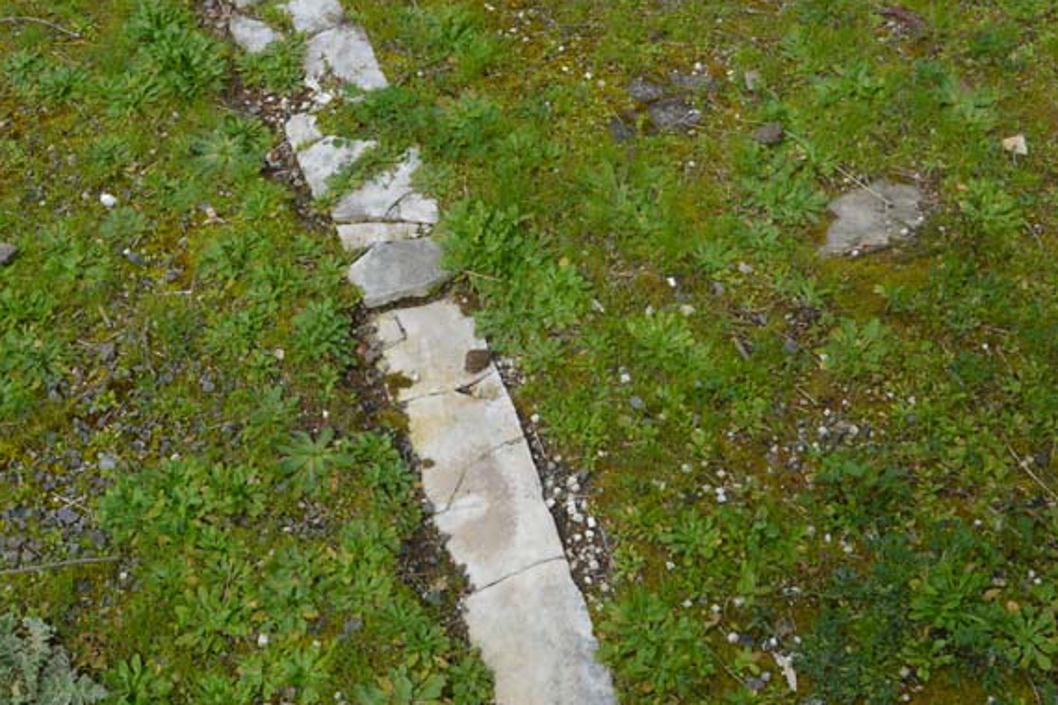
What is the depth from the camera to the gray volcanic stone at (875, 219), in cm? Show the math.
Edges: (827, 228), (927, 205)
Actual size parallel to the image plane ≈ 29.4 cm
Size in pixels = sqrt((927 - 827)^2 + (228 - 205)^2) = 103 px
Focal length ≈ 1310 px
Depth = focal length * actual size / size in pixels = 1310 * 29.4 / 103 = 373.9 cm
